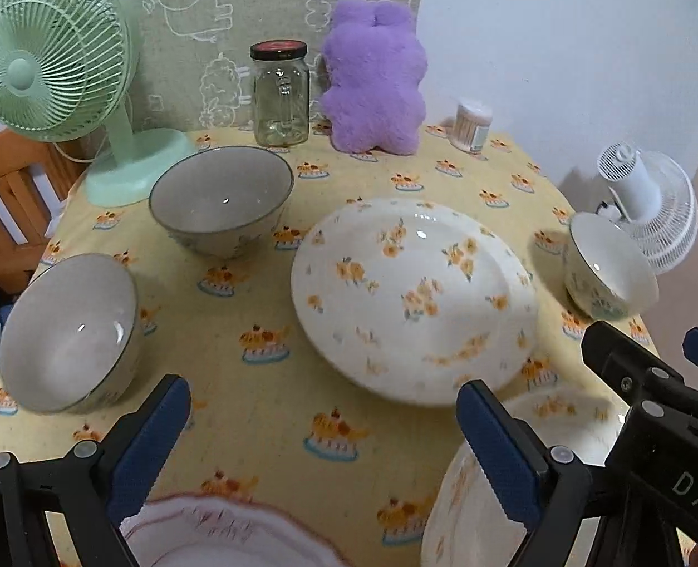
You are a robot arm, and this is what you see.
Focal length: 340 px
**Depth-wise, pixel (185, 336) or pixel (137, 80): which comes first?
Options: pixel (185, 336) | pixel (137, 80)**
pixel (185, 336)

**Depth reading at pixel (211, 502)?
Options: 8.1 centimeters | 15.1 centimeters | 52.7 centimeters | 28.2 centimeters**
15.1 centimeters

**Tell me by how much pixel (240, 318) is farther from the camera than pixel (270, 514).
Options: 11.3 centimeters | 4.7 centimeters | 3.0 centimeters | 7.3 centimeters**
11.3 centimeters

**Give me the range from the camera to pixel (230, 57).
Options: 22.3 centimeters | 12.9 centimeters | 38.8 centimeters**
38.8 centimeters

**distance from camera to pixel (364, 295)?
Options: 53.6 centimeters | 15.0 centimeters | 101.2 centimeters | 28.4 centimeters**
28.4 centimeters

